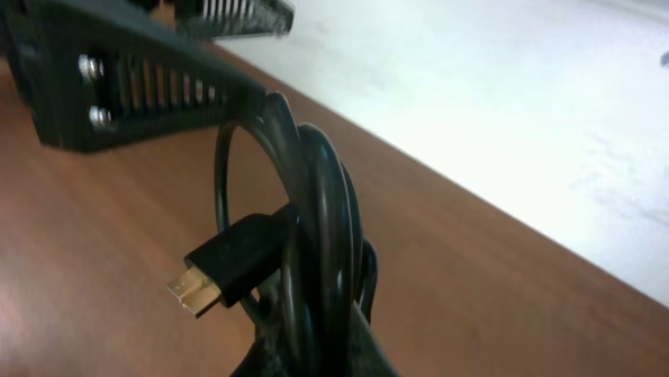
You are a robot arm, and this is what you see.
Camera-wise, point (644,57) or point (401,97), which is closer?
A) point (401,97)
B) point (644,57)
B) point (644,57)
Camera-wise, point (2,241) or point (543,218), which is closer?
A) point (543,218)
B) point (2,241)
B) point (2,241)
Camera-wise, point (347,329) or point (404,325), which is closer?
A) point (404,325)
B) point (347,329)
B) point (347,329)
